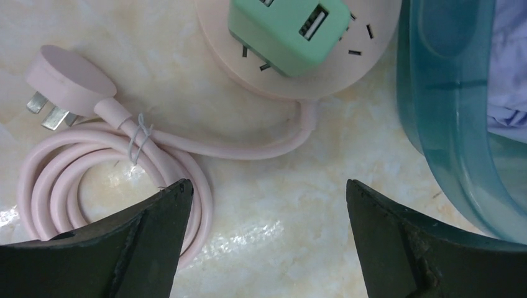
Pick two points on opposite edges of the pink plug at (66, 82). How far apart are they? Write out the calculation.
True size: about 4.3 cm
Opposite edges: (37, 113), (88, 60)
Size in pixels = sqrt((88 - 37)^2 + (113 - 60)^2) = 74 px
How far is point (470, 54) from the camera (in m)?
0.107
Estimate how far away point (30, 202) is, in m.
0.155
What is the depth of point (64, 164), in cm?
15.0
